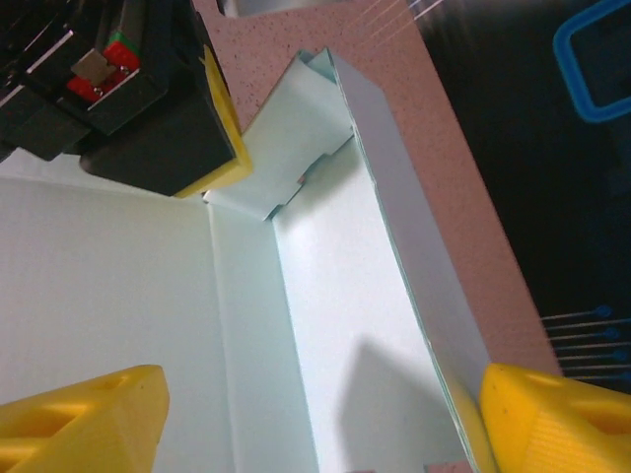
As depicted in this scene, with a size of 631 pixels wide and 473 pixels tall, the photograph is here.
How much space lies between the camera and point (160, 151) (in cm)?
14.5

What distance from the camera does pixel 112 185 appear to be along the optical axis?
19.8 centimetres

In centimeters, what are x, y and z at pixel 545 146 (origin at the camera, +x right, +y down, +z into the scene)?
(31.5, -13.0, 52.7)

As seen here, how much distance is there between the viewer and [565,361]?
614 mm

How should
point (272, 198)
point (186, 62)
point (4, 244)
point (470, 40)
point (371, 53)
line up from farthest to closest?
1. point (470, 40)
2. point (371, 53)
3. point (272, 198)
4. point (4, 244)
5. point (186, 62)

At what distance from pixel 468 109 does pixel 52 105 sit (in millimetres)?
573

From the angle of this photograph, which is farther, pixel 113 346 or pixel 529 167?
pixel 529 167

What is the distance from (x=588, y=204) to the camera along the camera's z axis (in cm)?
52.2

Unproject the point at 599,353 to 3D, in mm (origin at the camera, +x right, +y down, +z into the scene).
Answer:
(430, 171, 580)

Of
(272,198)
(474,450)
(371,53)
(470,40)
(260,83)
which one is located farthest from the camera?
(470,40)

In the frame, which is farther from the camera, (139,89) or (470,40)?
(470,40)

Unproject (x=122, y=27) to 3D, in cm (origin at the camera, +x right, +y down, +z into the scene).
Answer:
(-5.0, -5.5, 9.9)

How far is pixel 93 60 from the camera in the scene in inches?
3.80

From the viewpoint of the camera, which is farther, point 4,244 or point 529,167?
point 529,167

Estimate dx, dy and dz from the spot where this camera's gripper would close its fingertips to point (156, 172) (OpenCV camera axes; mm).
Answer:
(-66, -62, 61)

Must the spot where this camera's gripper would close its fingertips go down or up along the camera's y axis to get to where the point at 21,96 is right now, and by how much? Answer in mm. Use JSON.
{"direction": "up", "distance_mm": 71}

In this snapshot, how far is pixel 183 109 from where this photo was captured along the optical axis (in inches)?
5.24

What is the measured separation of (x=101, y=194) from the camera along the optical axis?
19.3cm

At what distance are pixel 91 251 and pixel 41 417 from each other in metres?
0.13

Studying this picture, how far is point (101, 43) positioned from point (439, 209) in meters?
0.41

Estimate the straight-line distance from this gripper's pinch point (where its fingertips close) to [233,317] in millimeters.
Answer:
134

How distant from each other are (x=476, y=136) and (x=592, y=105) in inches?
5.63

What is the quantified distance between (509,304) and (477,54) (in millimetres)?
353

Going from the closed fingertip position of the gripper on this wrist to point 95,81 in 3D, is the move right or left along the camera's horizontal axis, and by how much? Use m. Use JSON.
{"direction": "left", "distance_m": 0.060}

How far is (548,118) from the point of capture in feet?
1.68

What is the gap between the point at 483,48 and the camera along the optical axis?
20.76 inches

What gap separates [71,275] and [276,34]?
0.26m
